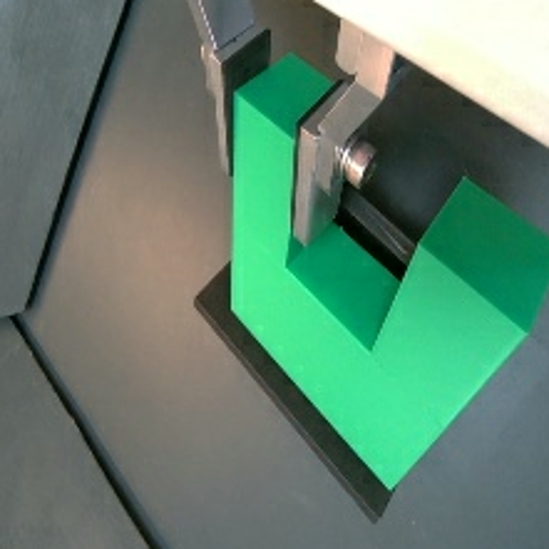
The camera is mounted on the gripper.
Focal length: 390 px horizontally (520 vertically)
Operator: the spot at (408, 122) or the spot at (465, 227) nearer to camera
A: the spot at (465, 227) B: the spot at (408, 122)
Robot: A
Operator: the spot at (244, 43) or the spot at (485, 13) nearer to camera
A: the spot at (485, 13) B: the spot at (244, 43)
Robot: A
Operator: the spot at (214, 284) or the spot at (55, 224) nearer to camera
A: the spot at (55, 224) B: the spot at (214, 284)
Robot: B
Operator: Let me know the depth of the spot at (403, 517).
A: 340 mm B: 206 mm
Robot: B
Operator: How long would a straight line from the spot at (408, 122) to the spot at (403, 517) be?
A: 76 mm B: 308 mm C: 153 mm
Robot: C
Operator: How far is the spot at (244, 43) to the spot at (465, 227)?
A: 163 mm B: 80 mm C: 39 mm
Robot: B
